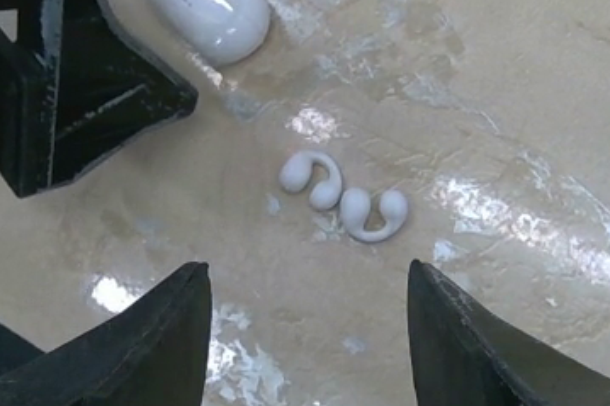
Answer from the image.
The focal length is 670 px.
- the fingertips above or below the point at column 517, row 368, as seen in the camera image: above
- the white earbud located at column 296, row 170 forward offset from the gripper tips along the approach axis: 108mm
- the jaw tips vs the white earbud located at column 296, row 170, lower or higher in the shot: lower
